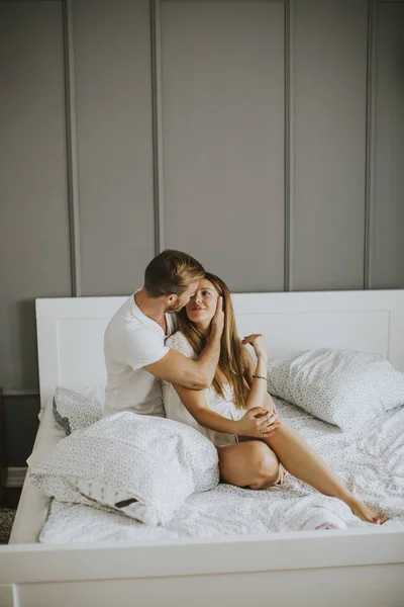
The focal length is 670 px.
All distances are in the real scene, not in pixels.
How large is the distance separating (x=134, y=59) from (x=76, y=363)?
148 centimetres

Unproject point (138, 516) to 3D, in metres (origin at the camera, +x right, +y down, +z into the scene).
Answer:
(-0.16, 0.55, 1.75)

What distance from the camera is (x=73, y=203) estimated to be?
3221mm

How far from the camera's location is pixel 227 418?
223 centimetres

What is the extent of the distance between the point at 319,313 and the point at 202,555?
2003 mm

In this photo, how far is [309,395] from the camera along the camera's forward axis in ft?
9.09

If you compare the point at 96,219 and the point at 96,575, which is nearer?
the point at 96,575

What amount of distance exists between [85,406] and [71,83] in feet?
4.96

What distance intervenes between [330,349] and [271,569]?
1698 millimetres

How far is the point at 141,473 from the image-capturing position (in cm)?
179

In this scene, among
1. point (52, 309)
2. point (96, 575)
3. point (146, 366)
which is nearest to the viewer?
point (96, 575)

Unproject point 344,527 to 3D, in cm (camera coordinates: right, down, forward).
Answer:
(36, 57, 170)

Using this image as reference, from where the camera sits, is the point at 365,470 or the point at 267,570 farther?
the point at 365,470

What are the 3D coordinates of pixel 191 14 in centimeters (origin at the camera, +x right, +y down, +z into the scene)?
(-5, -137, 320)

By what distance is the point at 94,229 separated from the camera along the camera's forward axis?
10.7 feet

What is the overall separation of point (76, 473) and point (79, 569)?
0.41 meters

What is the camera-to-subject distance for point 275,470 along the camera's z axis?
206cm

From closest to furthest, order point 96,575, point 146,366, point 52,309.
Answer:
point 96,575
point 146,366
point 52,309

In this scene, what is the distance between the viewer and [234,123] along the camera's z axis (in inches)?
130

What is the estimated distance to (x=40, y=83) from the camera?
3.17 metres

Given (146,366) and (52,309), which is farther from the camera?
(52,309)

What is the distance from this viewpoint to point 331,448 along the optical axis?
2.47 m

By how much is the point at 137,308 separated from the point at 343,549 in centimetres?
100
